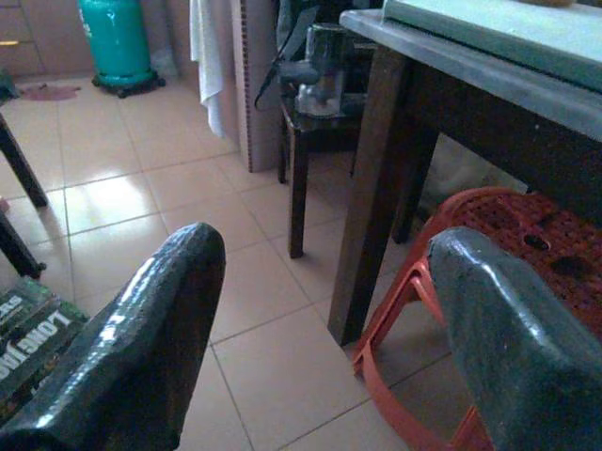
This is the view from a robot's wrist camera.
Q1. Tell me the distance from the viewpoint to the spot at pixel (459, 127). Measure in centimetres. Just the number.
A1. 40.3

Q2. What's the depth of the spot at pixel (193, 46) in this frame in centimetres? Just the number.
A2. 123.6

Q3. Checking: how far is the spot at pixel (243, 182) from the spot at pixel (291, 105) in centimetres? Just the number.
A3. 42.8

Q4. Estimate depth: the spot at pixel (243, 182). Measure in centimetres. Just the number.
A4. 128.0

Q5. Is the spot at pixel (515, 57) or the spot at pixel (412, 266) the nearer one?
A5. spot at pixel (515, 57)

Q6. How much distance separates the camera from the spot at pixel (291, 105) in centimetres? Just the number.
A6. 91.8

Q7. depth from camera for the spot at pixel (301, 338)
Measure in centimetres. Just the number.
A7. 87.1

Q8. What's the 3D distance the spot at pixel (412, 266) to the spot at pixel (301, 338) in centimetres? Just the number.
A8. 42.2

